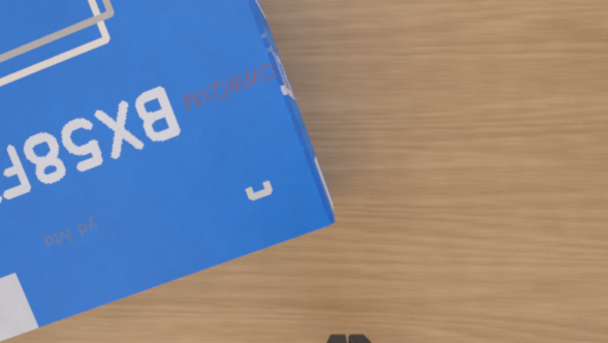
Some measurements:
distance camera to the spot at (76, 337): 0.138m
the spot at (433, 254) depth from viewpoint: 0.131m
the spot at (154, 283)/the spot at (536, 30) closer to camera: The spot at (154, 283)
the spot at (546, 243) → the spot at (444, 128) length: 0.043m
